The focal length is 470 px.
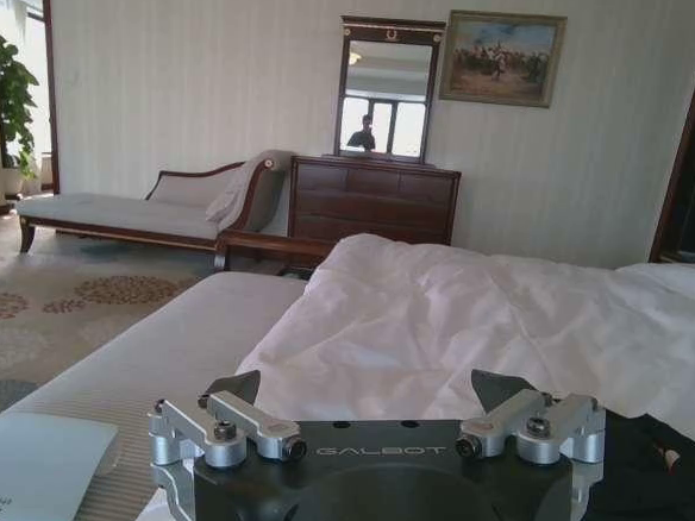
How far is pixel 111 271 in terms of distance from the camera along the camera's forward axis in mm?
3058

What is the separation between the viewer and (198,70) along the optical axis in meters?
3.601

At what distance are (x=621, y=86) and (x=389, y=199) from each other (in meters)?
1.832

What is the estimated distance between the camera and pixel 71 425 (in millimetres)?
659

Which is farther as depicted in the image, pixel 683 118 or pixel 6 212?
pixel 6 212

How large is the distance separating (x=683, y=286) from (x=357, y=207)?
207.9cm

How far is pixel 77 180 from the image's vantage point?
3.876m

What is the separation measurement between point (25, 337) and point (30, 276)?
95.2 centimetres

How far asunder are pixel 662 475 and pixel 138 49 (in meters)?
4.135

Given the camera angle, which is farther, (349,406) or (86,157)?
(86,157)

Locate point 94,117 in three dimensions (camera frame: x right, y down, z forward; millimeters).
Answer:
(-2034, -1154, 3757)

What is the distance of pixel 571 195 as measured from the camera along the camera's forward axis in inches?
138.36

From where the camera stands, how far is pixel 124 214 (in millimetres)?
3169

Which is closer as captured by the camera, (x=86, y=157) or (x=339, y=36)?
(x=339, y=36)

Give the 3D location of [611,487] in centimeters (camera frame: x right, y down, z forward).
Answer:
(23.6, 20.4, 41.5)

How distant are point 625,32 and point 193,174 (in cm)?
328.0

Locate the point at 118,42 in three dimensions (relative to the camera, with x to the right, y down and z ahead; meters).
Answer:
(-1.767, -1.685, 3.617)

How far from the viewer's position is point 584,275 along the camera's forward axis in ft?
5.025

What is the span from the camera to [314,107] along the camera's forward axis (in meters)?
3.570

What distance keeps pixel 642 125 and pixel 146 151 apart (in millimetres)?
3732

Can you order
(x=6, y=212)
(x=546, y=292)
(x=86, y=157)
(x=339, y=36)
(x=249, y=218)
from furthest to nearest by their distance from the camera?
(x=6, y=212) → (x=86, y=157) → (x=339, y=36) → (x=249, y=218) → (x=546, y=292)

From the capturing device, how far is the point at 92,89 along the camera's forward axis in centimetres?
371.5

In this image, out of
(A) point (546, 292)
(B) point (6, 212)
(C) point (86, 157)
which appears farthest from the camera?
(B) point (6, 212)
